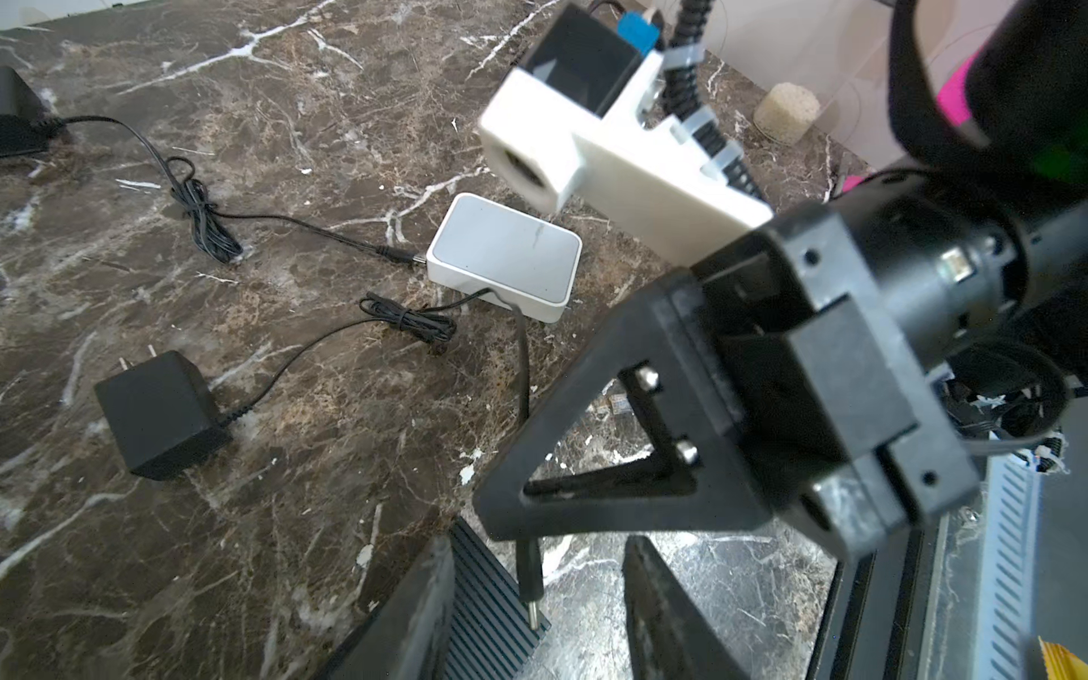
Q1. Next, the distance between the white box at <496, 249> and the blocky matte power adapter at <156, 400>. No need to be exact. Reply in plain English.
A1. Straight-line distance, the white box at <496, 249> to the blocky matte power adapter at <156, 400>: 8 in.

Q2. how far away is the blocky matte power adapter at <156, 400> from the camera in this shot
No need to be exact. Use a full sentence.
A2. In this image, the depth of the blocky matte power adapter at <156, 400> is roughly 7 in.

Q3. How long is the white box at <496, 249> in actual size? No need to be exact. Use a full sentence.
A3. The real-world length of the white box at <496, 249> comes to approximately 4 in.

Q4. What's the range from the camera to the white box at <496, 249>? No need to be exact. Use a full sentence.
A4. The estimated depth of the white box at <496, 249> from the camera is 11 in.

